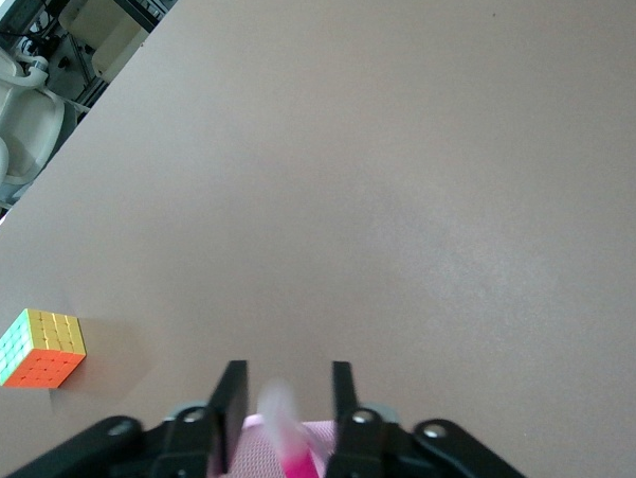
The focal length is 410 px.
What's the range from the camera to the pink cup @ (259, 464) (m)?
0.207
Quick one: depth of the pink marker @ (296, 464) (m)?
0.193
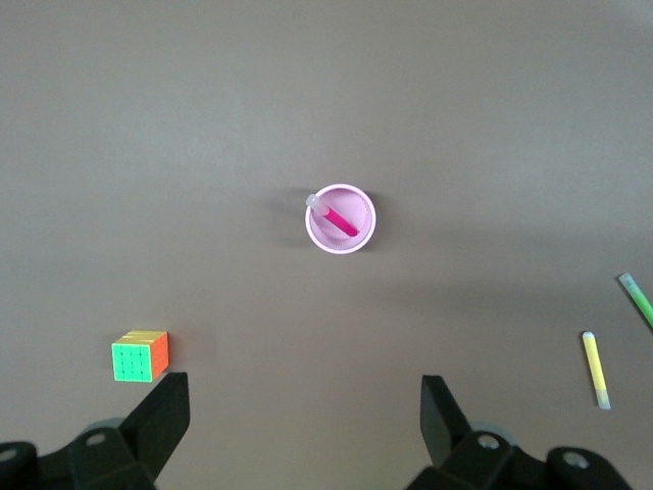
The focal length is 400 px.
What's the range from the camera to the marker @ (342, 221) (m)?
0.550
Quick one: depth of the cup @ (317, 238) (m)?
0.527
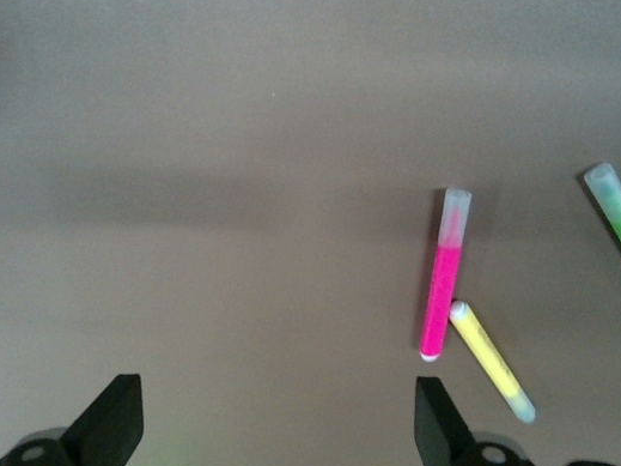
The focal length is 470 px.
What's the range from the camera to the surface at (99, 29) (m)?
0.244
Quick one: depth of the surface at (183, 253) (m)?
0.313
